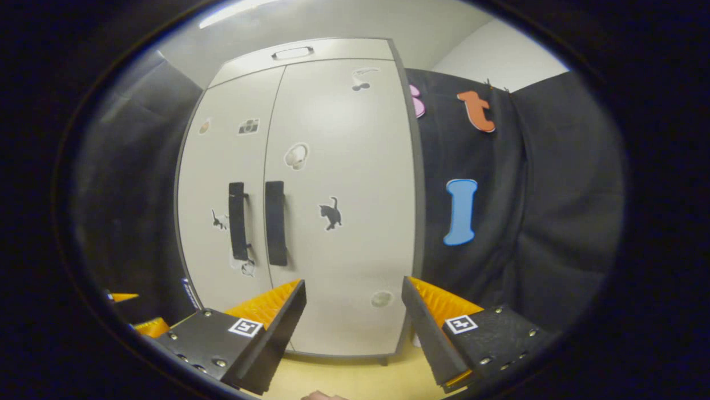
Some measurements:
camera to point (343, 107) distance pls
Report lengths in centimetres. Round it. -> It's about 29 cm away.
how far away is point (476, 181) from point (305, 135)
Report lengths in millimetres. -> Roughly 700 mm in a straight line.
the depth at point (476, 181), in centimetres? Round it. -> Maybe 65 cm.
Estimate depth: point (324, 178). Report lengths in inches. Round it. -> 11 in or so.
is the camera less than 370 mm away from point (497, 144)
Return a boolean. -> false
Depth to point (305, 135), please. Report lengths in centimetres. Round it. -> It's roughly 29 cm from the lens.
